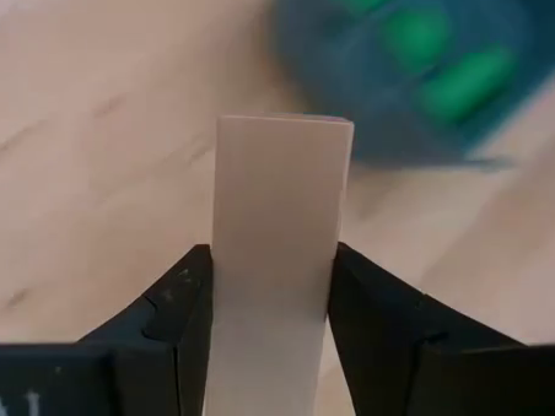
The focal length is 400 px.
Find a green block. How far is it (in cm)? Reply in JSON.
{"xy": [474, 79], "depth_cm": 21.1}
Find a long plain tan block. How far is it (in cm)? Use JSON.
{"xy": [283, 152], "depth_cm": 8.8}
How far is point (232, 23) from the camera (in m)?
0.206
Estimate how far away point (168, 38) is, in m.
0.196
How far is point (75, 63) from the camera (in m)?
0.182
